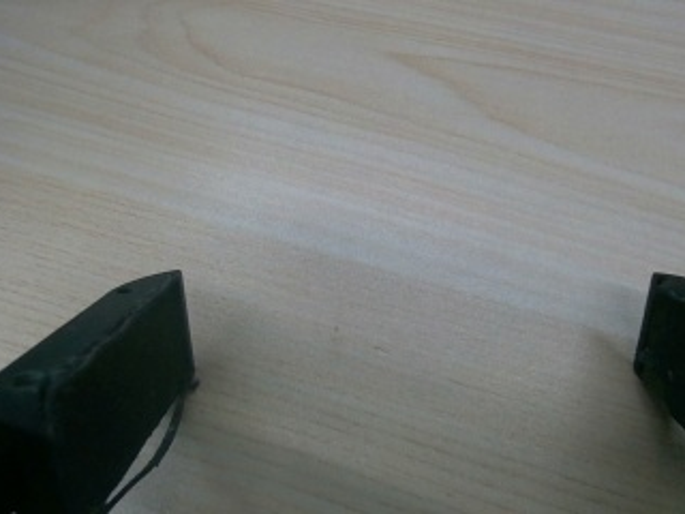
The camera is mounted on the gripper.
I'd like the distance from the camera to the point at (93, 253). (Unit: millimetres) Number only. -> 114
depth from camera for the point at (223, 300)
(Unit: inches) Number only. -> 4
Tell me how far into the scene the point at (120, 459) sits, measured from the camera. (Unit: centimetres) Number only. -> 7
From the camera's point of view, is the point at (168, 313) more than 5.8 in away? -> No.
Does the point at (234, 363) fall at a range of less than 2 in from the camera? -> No.
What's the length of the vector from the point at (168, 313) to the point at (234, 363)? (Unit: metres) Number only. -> 0.03
